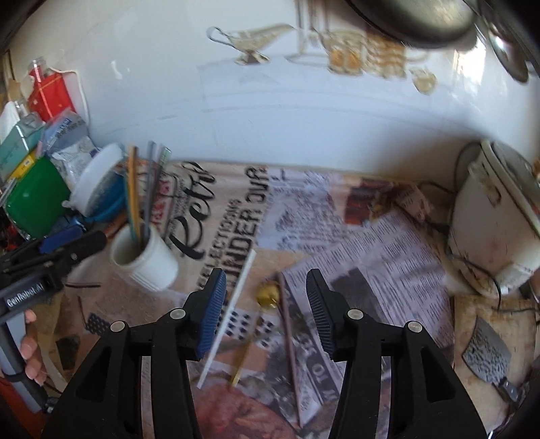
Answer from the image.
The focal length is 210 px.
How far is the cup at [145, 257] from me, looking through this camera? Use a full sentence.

Seen from the camera, the cup at [145, 257] lies at a depth of 24.7 centimetres.

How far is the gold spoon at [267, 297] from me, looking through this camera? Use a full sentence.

Seen from the camera, the gold spoon at [267, 297] lies at a depth of 28.8 centimetres.

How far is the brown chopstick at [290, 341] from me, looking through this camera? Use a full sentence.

Seen from the camera, the brown chopstick at [290, 341] lies at a depth of 24.8 centimetres.

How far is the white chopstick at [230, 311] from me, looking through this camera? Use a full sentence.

Seen from the camera, the white chopstick at [230, 311] lies at a depth of 28.3 centimetres.

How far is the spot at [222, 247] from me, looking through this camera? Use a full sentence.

Seen from the camera, the spot at [222, 247] lies at a depth of 35.4 centimetres.

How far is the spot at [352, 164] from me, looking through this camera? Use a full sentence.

Seen from the camera, the spot at [352, 164] lies at a depth of 36.7 centimetres.

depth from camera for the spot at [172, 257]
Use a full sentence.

From where the picture was taken, the spot at [172, 257] is about 32.2 centimetres away.

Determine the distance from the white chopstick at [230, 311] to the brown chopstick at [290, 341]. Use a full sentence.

Measured in 3D, the distance from the white chopstick at [230, 311] to the brown chopstick at [290, 341] is 9.8 centimetres.

